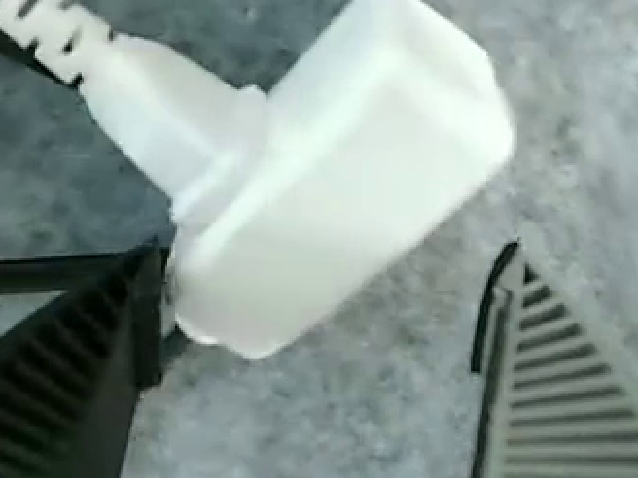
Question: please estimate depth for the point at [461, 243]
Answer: 0.144 m, roughly.

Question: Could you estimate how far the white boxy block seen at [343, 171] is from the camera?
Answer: Somewhere near 0.103 m.

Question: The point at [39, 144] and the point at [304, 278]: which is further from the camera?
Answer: The point at [39, 144] is further.

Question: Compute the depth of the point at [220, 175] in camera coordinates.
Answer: Estimated at 0.108 m.

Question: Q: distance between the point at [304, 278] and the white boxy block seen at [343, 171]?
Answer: Just about 0.017 m.

